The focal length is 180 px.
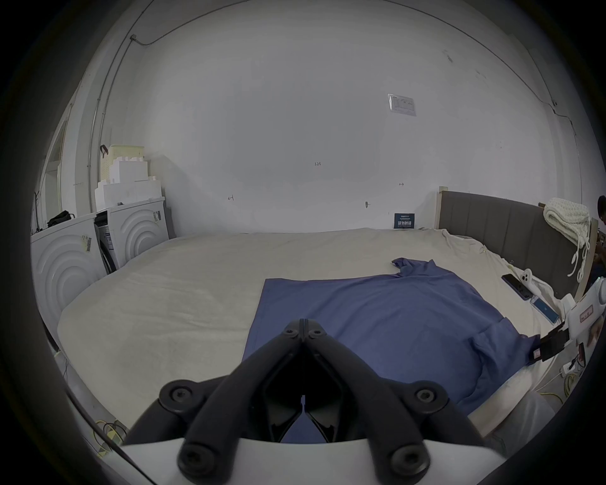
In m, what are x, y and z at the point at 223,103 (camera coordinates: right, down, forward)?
(-0.611, -1.068, 1.004)

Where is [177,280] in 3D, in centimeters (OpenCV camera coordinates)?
(-46.9, 13.9, 54.6)

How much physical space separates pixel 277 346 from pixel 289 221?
3.930 ft

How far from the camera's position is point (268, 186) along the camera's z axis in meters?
1.193

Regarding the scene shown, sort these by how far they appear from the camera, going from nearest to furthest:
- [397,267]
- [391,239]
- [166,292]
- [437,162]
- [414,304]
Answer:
[414,304], [166,292], [397,267], [391,239], [437,162]

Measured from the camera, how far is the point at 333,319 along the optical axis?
0.386 metres

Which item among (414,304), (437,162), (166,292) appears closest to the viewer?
(414,304)

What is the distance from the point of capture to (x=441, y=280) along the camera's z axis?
0.479 meters

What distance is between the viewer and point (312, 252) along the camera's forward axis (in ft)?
2.607

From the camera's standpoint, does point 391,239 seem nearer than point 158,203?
Yes

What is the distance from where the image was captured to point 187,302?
43.1 centimetres

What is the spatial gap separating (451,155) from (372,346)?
5.153 ft

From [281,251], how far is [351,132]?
932 millimetres

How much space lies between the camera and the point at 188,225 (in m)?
1.313

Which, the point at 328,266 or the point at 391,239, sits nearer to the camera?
the point at 328,266

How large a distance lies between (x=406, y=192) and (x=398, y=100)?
723 mm

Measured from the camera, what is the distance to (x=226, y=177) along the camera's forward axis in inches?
46.64

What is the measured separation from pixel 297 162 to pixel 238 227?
642mm

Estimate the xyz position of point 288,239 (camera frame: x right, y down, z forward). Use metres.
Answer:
(-0.084, -0.018, 1.012)

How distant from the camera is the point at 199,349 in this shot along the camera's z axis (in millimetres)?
283

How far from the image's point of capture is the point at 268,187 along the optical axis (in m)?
1.196

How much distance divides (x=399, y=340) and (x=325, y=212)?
1.011 metres

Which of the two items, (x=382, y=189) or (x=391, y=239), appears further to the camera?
(x=382, y=189)
